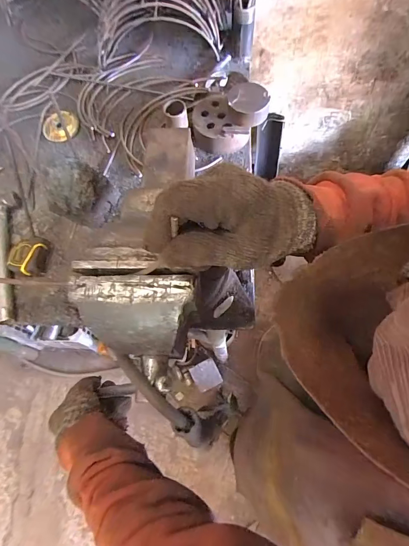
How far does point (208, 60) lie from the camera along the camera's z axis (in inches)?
27.36

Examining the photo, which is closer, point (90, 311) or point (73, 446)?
point (90, 311)

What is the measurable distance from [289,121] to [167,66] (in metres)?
0.673

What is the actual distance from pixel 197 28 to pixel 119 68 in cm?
17.9

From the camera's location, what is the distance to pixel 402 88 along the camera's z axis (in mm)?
1087

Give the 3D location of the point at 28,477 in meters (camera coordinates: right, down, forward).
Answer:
(-0.622, 0.719, 1.141)

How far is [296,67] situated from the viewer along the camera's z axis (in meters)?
1.038

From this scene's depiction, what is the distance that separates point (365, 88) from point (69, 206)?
1087mm

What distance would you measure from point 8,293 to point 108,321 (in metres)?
0.294

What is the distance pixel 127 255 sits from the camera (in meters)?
0.315

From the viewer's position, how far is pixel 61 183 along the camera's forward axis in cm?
49.1

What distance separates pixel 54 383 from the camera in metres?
1.249

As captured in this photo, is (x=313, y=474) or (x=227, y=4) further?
(x=227, y=4)

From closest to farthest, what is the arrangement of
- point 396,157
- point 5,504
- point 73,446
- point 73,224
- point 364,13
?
1. point 73,446
2. point 73,224
3. point 364,13
4. point 5,504
5. point 396,157

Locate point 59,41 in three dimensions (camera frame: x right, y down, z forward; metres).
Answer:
(-0.311, -0.497, 0.695)

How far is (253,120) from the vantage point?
563 millimetres

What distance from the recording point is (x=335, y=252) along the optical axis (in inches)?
9.81

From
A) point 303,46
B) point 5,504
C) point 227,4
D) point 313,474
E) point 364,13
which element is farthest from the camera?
point 5,504

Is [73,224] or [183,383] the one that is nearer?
[73,224]

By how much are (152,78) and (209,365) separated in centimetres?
92.1

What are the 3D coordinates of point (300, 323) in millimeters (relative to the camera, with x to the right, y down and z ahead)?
(82, 43, 275)

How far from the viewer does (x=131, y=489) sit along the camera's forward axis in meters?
0.299

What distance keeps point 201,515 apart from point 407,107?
4.518 feet
